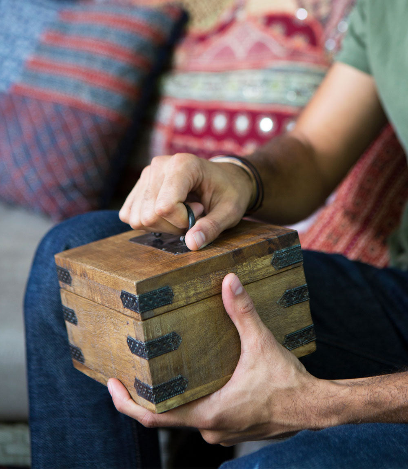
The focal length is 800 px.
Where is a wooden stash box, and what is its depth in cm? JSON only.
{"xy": [177, 308], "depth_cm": 62.6}
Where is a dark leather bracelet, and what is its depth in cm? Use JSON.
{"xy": [251, 175], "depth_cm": 79.7}
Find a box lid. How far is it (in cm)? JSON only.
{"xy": [173, 273], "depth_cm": 62.0}
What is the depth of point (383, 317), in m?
0.794
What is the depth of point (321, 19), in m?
1.061
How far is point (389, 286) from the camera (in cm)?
82.7
